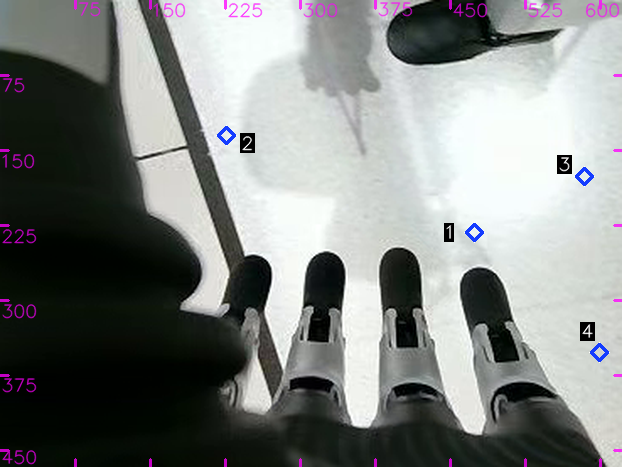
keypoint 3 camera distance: 0.54 m
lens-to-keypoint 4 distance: 0.57 m
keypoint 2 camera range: 0.60 m
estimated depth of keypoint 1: 0.57 m
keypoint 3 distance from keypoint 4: 0.19 m
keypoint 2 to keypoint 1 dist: 0.30 m
